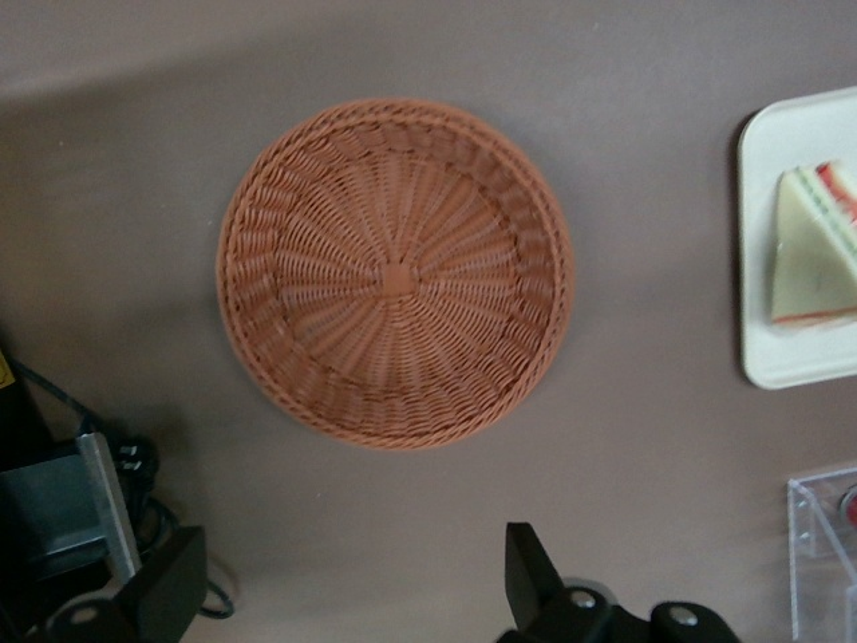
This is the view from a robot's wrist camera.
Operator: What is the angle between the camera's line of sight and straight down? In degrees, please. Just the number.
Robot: 15
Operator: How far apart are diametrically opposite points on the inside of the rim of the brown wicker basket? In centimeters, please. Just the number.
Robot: 27.5
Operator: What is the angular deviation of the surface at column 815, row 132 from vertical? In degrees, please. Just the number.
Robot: 89
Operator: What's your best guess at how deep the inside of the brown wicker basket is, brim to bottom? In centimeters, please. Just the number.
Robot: 4.7
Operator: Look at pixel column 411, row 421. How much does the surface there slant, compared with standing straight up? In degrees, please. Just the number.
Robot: 40
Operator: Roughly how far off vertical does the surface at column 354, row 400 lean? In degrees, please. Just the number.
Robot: 42
